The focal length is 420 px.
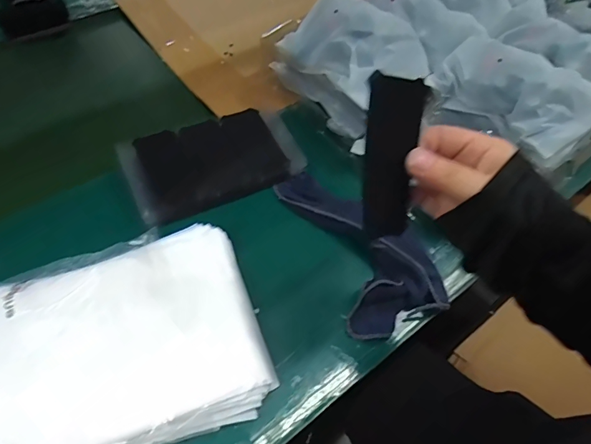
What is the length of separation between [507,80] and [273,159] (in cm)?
26.3

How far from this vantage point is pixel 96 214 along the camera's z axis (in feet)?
1.803

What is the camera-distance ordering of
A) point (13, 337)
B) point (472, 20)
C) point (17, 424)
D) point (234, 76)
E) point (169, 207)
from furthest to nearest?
point (234, 76) → point (472, 20) → point (169, 207) → point (13, 337) → point (17, 424)

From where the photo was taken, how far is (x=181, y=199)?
17.51 inches

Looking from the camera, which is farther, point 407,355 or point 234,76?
point 234,76

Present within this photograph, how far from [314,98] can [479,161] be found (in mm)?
293

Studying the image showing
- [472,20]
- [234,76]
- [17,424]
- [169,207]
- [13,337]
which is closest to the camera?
[17,424]

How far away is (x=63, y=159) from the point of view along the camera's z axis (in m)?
0.538

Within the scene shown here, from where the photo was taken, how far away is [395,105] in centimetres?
25.0

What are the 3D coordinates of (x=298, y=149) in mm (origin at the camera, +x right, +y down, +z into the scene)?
(3, -85, 489)

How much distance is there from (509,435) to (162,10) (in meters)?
0.740

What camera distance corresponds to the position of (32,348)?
1.054 ft

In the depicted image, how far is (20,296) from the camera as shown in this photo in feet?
1.134

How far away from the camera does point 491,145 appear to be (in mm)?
270

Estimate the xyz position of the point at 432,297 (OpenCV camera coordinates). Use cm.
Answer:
(13.4, 7.4, 40.7)

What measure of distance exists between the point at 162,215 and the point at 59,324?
0.478 feet

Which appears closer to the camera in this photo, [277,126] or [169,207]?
[169,207]

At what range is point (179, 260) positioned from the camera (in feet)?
1.244

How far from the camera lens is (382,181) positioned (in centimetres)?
26.1

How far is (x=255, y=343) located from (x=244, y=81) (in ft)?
1.218

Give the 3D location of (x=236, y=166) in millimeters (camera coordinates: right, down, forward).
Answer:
(-65, -61, 456)

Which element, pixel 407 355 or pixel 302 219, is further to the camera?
pixel 407 355

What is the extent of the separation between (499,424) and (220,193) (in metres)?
0.405
